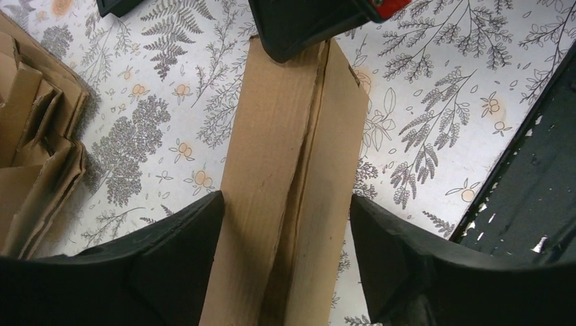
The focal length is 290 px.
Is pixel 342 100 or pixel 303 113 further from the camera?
pixel 342 100

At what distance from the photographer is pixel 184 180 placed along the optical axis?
0.902 feet

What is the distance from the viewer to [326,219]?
6.63 inches

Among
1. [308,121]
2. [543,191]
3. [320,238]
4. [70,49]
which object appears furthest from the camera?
[70,49]

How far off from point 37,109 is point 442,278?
1.188ft

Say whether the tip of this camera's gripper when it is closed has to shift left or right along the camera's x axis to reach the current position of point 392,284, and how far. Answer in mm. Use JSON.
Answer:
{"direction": "right", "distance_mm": 35}

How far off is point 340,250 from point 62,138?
31.8cm

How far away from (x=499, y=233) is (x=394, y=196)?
0.222 feet

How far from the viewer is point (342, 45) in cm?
24.3

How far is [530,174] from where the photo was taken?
7.32 inches

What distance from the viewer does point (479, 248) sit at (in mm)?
190

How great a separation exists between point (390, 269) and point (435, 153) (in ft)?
0.457

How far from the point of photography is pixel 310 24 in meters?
0.112

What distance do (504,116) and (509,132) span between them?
0.012m

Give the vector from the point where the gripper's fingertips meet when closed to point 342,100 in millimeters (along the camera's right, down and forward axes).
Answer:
(32, -56, 18)

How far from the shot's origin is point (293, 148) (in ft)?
0.448

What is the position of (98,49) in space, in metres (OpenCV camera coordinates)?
(-0.227, -0.139, 0.344)

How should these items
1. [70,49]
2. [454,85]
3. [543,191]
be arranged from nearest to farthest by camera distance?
[543,191] < [454,85] < [70,49]

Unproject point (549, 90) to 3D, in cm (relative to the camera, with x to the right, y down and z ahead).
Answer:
(17.1, -5.0, 19.0)

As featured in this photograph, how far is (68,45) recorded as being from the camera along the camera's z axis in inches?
14.32

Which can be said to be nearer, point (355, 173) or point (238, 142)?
point (238, 142)

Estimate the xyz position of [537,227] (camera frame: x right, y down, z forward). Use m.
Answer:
(0.155, 0.038, 0.181)

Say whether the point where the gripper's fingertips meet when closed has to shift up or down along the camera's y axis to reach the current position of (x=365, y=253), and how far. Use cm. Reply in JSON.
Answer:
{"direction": "down", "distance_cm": 1.9}

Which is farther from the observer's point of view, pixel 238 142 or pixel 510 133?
pixel 510 133

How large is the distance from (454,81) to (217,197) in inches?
7.29

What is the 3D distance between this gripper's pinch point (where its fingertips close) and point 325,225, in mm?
33

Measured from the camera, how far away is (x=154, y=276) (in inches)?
3.15
